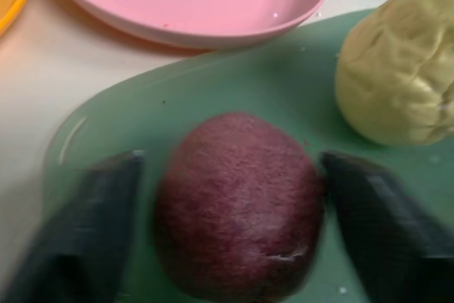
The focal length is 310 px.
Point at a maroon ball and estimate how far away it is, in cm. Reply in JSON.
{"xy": [239, 207], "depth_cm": 7.9}
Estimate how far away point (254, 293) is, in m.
0.078
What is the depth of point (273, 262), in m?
0.078
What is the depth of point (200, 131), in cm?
9.7
